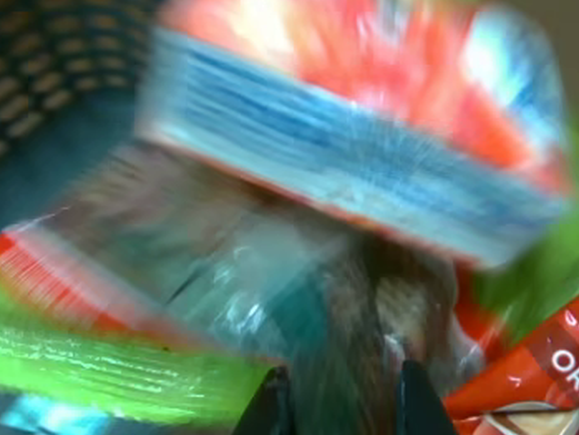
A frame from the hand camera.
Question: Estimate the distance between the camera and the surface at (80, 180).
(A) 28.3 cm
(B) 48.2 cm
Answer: (B) 48.2 cm

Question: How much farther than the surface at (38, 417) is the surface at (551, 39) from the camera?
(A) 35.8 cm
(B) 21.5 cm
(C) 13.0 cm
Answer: (C) 13.0 cm

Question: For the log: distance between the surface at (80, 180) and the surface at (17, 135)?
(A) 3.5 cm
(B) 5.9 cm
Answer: (B) 5.9 cm

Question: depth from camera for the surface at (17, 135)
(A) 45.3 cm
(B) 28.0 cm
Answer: (A) 45.3 cm

